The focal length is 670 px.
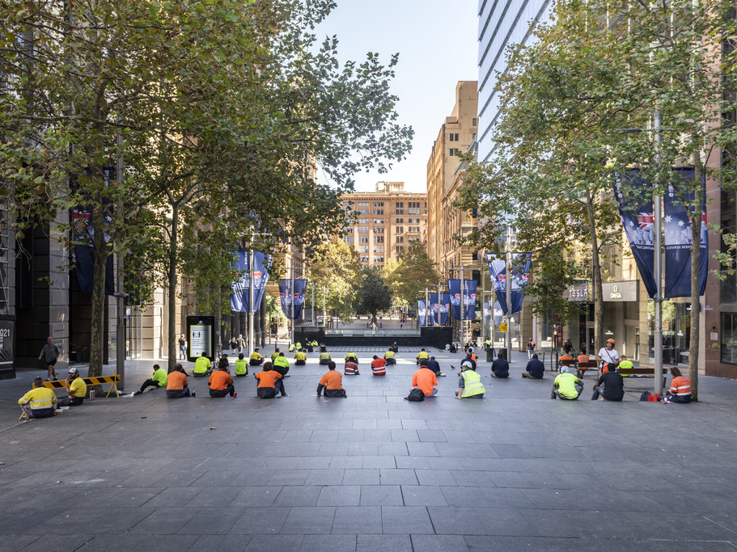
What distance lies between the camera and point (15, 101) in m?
16.3

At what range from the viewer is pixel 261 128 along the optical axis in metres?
18.7

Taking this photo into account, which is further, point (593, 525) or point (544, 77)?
point (544, 77)

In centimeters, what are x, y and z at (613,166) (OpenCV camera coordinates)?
(713, -320, 1927)

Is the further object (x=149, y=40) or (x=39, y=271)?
(x=39, y=271)

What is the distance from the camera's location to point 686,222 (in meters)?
20.9

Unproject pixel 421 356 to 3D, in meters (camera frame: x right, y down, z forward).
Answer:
(2.03, 3.05, 25.34)

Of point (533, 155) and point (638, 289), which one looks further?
point (638, 289)

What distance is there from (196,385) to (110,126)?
9.81 metres

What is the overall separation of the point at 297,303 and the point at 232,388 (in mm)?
31683

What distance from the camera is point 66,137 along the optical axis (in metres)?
14.9

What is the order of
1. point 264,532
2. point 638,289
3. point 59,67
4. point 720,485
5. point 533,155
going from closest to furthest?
1. point 264,532
2. point 720,485
3. point 59,67
4. point 533,155
5. point 638,289

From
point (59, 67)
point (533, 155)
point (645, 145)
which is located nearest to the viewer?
point (59, 67)

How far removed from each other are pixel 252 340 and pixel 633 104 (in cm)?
2533

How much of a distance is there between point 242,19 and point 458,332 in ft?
198

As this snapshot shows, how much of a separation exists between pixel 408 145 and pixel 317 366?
576 inches

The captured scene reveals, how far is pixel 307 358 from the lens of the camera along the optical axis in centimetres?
4020

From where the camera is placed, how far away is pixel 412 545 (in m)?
7.18

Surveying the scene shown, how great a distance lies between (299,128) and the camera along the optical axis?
22501 mm

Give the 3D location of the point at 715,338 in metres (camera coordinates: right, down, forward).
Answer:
(14.90, 2.67, 28.36)

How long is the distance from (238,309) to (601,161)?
22.3 m

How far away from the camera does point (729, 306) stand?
27.3m

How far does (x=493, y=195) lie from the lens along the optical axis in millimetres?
27595
